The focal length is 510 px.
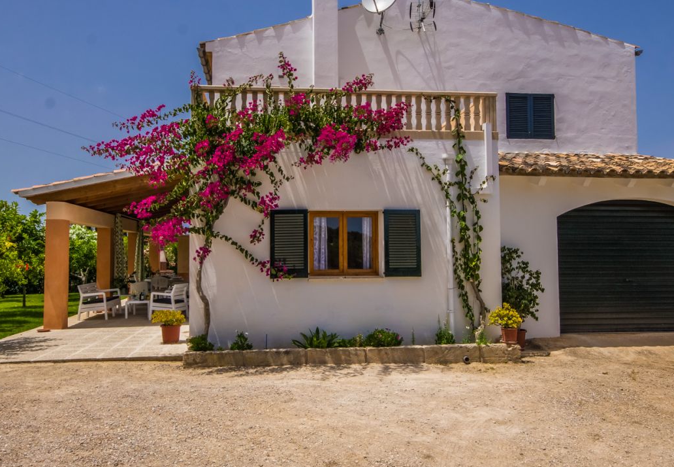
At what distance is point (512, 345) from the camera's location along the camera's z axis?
829 centimetres

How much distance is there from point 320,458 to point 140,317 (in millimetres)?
9686

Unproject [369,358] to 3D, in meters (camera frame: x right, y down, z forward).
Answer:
(0.49, 1.92, 7.89)

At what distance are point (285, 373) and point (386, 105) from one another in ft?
15.3

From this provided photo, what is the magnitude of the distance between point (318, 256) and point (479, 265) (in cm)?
269

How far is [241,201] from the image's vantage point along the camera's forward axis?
814 centimetres

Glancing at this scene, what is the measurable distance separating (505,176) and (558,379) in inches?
156

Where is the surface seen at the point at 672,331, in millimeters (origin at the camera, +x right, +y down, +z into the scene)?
(6616, 1922, 10310)

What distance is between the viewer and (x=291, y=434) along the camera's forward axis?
190 inches

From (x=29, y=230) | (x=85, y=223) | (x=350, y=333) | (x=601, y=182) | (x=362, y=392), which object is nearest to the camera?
(x=362, y=392)

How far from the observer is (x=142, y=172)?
8.19 metres

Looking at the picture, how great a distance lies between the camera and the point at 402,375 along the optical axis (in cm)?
722

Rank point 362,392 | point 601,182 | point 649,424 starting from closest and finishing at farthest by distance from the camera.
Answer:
point 649,424 < point 362,392 < point 601,182

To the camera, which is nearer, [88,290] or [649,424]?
[649,424]

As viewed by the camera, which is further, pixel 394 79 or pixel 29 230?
pixel 29 230

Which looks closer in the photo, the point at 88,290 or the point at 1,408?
the point at 1,408

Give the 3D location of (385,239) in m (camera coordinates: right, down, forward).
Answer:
(0.80, 0.10, 8.41)

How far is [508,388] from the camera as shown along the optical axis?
6603mm

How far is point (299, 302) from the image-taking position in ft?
27.2

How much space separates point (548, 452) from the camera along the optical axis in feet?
14.6

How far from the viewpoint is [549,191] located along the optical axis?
9790 mm

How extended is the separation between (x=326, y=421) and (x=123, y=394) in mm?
2620

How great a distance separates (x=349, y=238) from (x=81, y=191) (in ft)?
18.7
